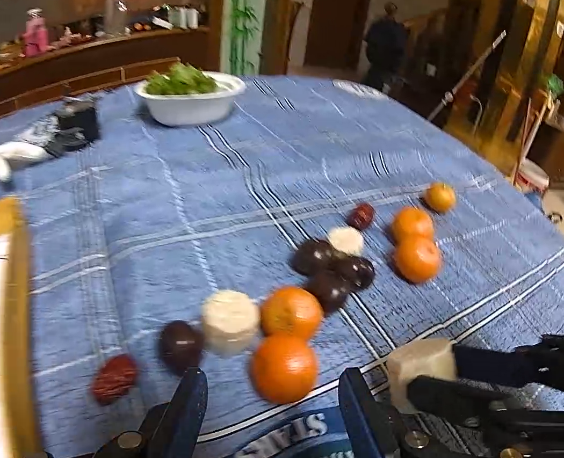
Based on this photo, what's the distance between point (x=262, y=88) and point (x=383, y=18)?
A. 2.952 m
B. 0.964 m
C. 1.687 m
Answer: A. 2.952 m
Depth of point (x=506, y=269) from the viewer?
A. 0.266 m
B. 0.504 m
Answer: A. 0.266 m
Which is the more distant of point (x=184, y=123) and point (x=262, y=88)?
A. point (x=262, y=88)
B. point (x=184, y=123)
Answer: A. point (x=262, y=88)
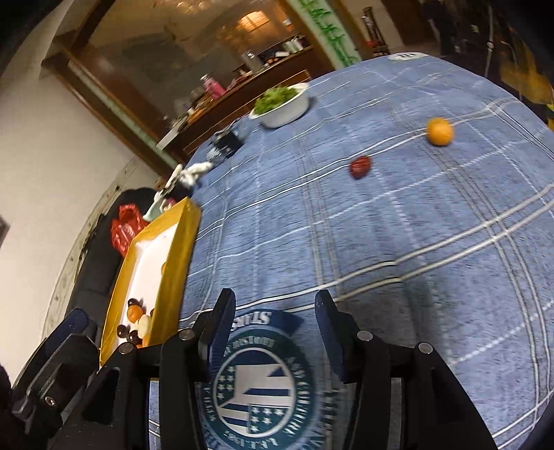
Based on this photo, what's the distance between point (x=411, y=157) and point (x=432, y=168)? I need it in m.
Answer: 0.030 m.
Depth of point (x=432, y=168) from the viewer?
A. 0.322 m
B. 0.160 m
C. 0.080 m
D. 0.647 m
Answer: B. 0.160 m
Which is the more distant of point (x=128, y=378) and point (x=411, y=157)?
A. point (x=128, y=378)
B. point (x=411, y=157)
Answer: B. point (x=411, y=157)
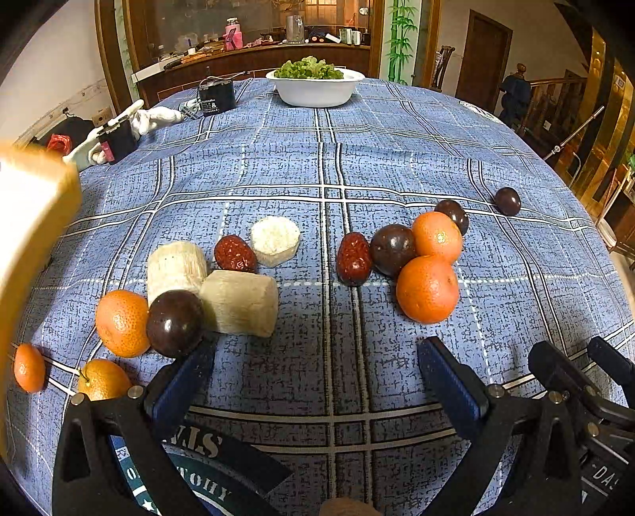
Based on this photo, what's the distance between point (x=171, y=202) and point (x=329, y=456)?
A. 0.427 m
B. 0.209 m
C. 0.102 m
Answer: B. 0.209 m
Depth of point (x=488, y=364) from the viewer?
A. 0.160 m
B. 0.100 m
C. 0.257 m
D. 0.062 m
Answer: B. 0.100 m
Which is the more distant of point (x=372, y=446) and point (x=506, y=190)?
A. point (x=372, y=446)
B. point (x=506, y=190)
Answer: B. point (x=506, y=190)
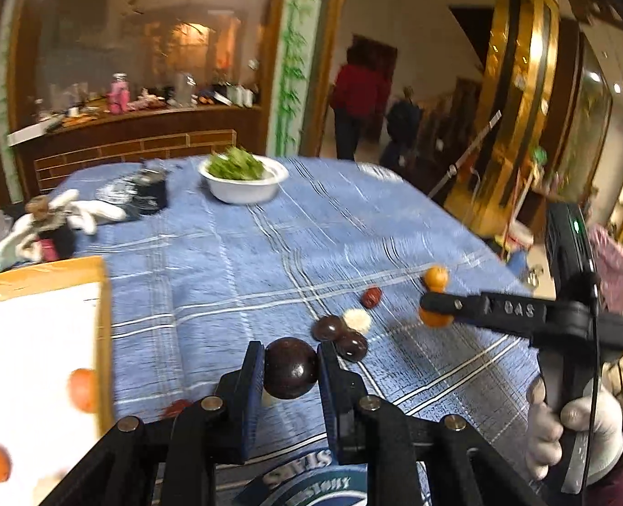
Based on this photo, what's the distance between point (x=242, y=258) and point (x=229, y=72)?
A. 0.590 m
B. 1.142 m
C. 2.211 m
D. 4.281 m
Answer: B. 1.142 m
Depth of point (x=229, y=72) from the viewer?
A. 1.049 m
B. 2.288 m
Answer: A. 1.049 m
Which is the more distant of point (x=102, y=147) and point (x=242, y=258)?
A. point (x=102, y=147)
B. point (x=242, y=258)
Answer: A. point (x=102, y=147)
